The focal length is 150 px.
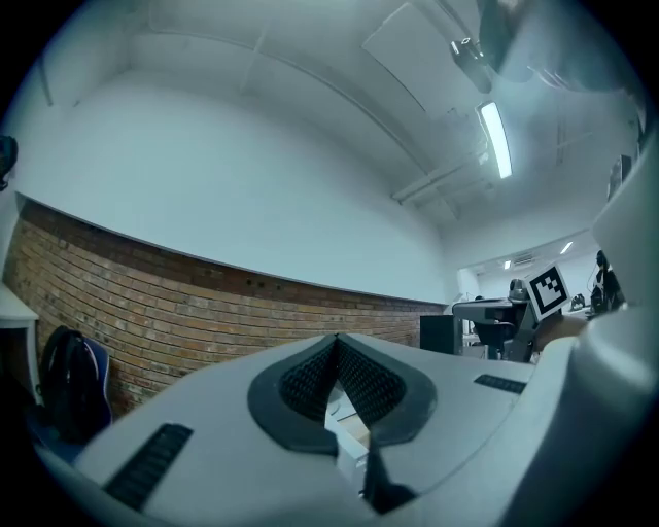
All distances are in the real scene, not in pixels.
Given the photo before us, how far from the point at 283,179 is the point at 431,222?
127.74 inches

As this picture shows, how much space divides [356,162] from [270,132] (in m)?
1.10

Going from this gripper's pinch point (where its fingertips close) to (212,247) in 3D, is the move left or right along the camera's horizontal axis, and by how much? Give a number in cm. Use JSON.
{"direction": "left", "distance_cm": 63.6}

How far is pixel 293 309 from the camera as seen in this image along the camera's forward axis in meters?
1.03

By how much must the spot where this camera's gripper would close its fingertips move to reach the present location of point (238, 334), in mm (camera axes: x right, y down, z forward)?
(-556, 372, 674)

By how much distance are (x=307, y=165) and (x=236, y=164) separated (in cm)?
60.8

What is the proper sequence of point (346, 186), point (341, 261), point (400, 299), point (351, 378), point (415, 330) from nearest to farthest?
point (351, 378)
point (341, 261)
point (346, 186)
point (400, 299)
point (415, 330)

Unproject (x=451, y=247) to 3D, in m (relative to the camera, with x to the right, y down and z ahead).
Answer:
(2.695, -0.321, 2.992)

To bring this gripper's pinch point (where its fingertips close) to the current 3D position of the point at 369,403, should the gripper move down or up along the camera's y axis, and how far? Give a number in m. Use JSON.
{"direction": "down", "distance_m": 0.029}

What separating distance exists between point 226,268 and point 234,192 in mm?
468

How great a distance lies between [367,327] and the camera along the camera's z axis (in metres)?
1.38

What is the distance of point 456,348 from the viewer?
1.28 m

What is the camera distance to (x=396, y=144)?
160.9 cm

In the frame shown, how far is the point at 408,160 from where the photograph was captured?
186.4 cm

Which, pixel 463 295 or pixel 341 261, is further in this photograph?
pixel 463 295

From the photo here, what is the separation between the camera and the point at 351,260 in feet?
4.20

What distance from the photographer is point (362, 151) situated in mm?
1799

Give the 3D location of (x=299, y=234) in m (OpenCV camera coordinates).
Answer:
(-0.223, -0.190, 1.040)

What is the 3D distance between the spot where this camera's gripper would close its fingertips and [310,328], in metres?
1.05

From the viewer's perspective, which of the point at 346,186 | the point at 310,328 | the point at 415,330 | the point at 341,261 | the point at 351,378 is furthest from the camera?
the point at 415,330

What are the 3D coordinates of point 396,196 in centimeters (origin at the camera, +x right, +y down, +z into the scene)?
(94.1, -95.3, 205.5)

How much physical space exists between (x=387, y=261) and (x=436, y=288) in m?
1.49

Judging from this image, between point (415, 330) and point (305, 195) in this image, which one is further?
point (415, 330)

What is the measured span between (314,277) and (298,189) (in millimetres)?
681

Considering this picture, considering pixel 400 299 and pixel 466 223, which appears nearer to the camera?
pixel 400 299

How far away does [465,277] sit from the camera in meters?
3.38

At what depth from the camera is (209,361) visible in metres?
0.64
